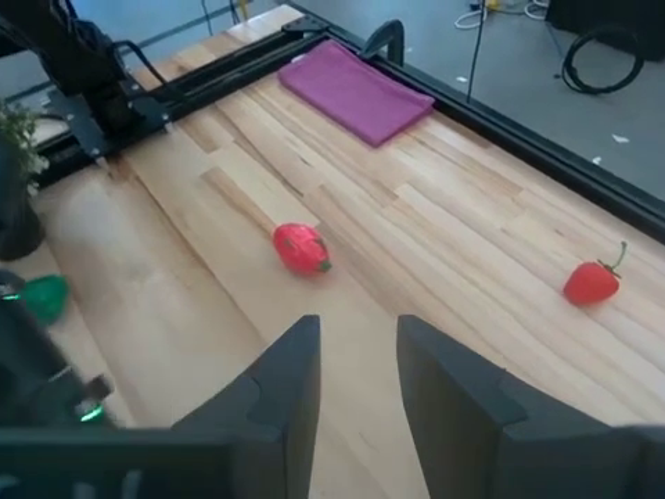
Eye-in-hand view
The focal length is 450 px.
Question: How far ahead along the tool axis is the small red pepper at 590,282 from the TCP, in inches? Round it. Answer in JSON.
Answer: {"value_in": 12}

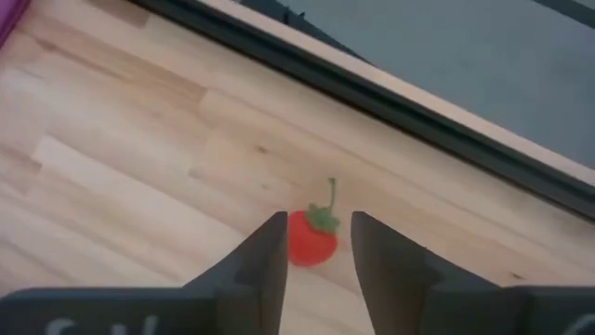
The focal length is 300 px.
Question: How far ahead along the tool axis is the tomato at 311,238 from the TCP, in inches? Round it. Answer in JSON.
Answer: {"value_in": 3}

